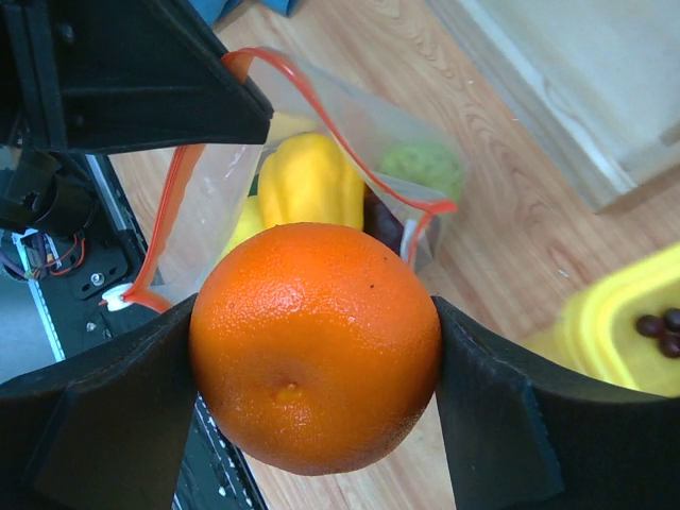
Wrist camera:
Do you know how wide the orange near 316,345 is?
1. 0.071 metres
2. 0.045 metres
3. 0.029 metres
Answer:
1
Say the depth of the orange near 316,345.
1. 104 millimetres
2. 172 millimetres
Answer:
1
